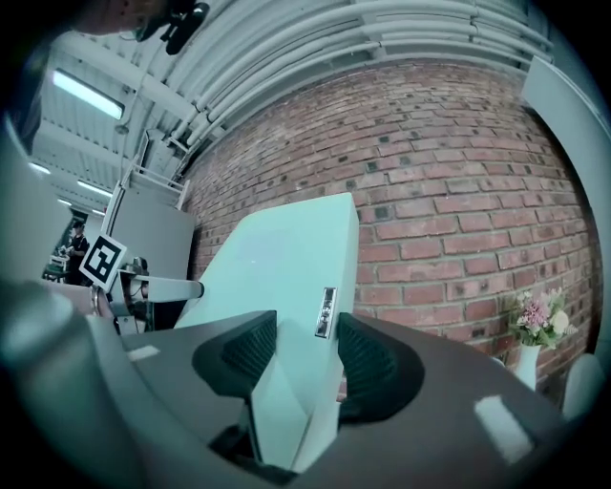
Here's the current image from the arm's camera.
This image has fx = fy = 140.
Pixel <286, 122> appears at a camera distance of 733 mm.
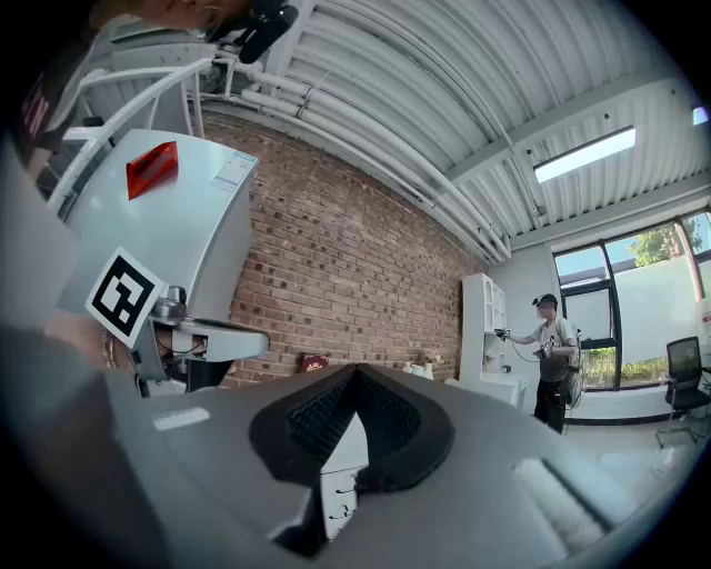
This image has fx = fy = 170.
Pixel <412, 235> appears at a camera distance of 1596 mm.
